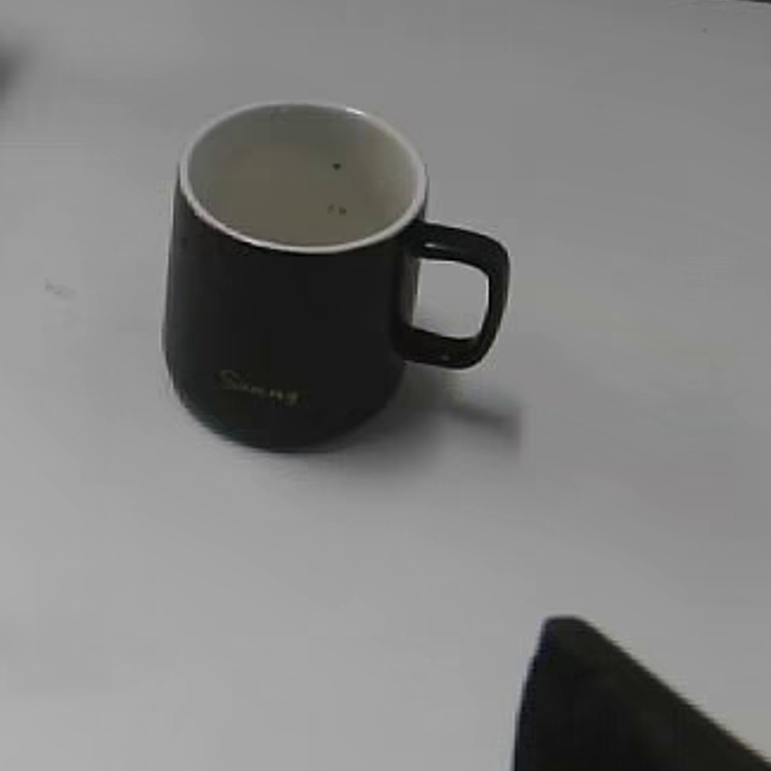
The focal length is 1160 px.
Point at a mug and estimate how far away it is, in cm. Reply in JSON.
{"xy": [245, 349], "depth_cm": 37.3}
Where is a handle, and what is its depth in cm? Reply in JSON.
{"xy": [435, 243], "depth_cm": 36.7}
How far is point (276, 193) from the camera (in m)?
0.413
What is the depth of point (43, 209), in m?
0.478
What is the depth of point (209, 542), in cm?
37.9
